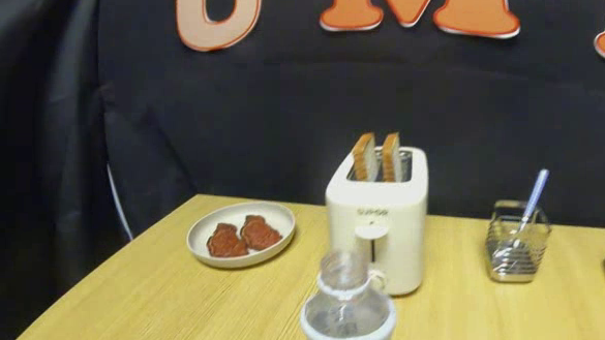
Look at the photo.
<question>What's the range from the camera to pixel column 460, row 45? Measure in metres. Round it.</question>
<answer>0.51</answer>
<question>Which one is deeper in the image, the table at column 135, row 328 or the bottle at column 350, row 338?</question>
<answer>table</answer>
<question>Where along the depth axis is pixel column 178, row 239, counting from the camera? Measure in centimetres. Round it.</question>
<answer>64</answer>
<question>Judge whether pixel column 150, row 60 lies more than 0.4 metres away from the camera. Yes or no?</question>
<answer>yes</answer>
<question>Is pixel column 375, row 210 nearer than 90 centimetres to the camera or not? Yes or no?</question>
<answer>yes</answer>
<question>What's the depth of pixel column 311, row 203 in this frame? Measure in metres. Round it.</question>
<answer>0.76</answer>
